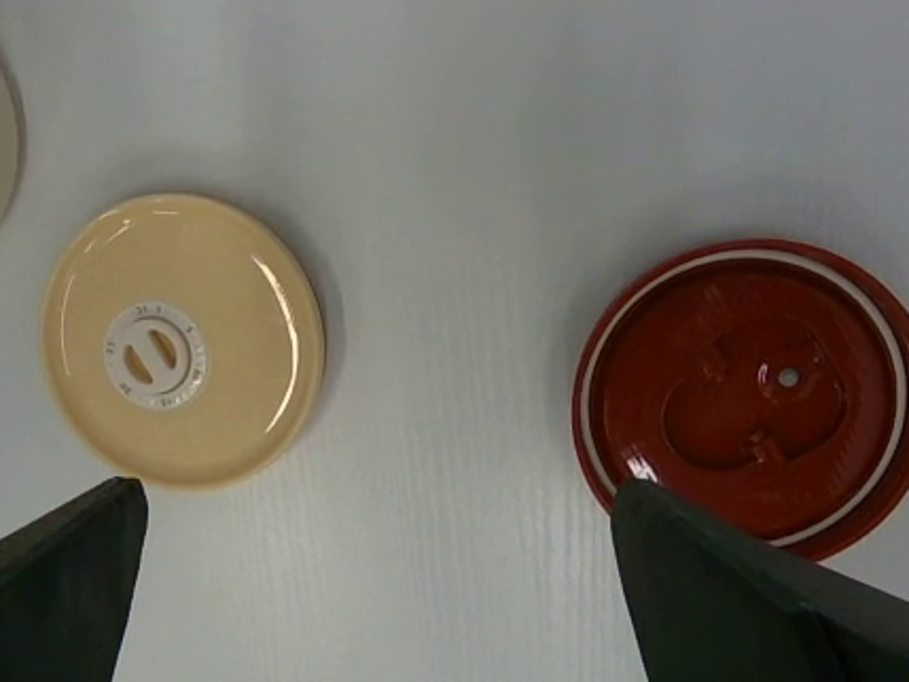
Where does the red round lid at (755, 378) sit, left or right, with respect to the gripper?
Right, no doubt.
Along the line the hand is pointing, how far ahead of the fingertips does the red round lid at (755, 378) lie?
10.8 cm in the pointing direction.
